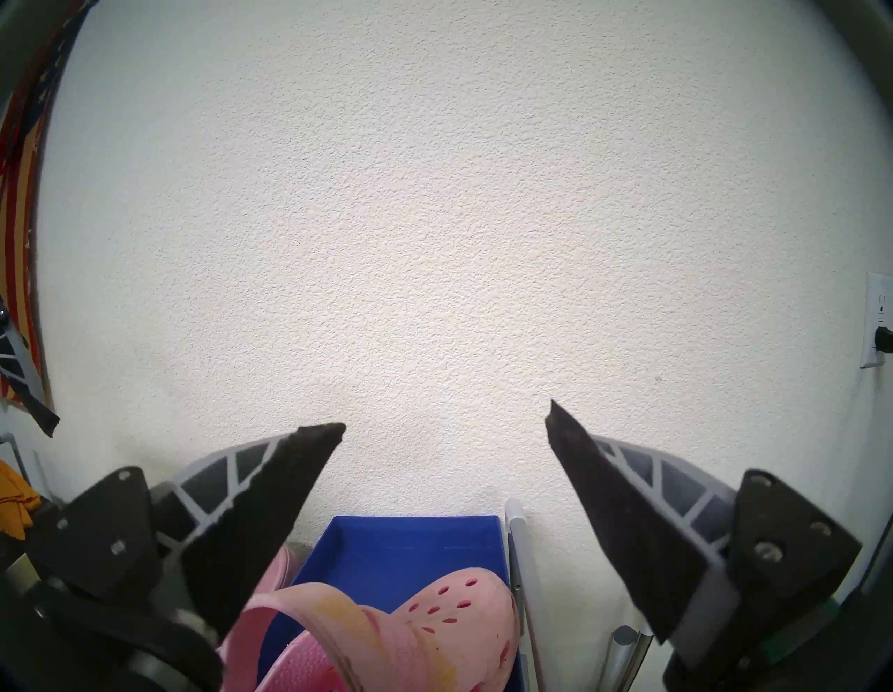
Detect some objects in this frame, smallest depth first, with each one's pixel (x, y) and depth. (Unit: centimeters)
1. pink clog shoe: [460, 633], 15.0 cm
2. metal tube: [540, 631], 16.0 cm
3. pink clog shoe: [280, 572], 28.1 cm
4. blue plastic tray: [380, 563], 30.9 cm

